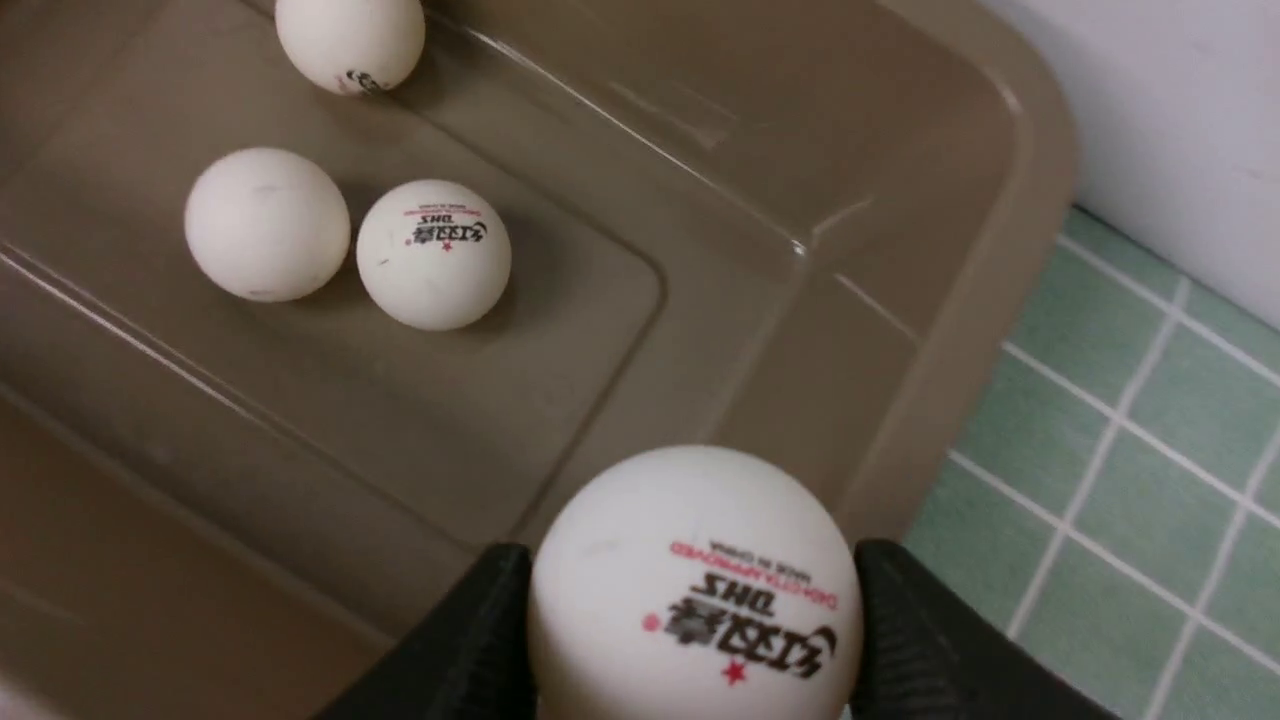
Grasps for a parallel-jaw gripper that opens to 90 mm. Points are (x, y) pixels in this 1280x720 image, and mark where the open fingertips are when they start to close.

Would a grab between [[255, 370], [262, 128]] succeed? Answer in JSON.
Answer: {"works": true}

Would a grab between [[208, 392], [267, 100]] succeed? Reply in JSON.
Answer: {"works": true}

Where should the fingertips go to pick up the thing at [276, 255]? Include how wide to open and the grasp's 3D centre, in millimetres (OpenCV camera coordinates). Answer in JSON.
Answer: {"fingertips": [[279, 397], [287, 104]], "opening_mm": 85, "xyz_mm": [-103, -36, 250]}

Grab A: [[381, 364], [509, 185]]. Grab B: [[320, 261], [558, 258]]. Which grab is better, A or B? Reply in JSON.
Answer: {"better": "A", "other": "blocked"}

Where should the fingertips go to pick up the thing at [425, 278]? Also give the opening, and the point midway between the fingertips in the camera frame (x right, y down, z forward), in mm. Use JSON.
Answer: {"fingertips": [[381, 142], [502, 400]], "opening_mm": 83, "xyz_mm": [-62, -30, 255]}

